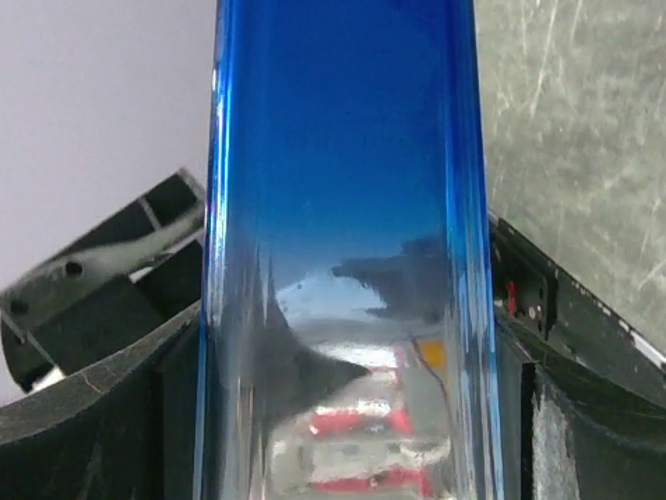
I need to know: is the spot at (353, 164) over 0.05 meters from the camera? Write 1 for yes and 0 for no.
1
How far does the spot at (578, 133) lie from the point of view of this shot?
The spot at (578, 133) sits about 0.438 meters away.
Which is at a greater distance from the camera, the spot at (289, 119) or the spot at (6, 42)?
the spot at (6, 42)
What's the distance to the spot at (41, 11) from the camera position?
Its depth is about 0.693 meters.
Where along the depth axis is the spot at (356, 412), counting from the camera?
Close to 0.121 meters.
